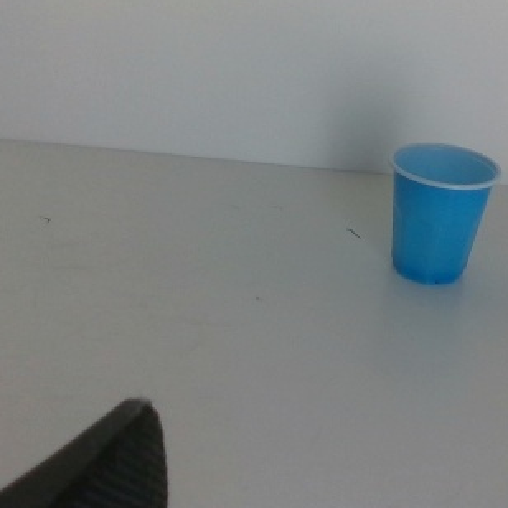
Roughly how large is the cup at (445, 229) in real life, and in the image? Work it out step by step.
Real size ~ 9.4 cm
Edges: (445, 145), (445, 282)
Size in the image = 282 - 145 = 137 px
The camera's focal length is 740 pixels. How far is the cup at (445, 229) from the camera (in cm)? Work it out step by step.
Depth = focal length * real size / size in the image = 740 * 9.4 / 137 = 50.8 cm
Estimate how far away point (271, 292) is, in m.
0.46
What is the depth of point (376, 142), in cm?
64.9
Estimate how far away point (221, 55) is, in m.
0.61
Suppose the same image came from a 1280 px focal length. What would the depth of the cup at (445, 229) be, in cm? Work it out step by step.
Depth = focal length * real size / size in the image = 1280 * 9.4 / 137 = 87.8 cm
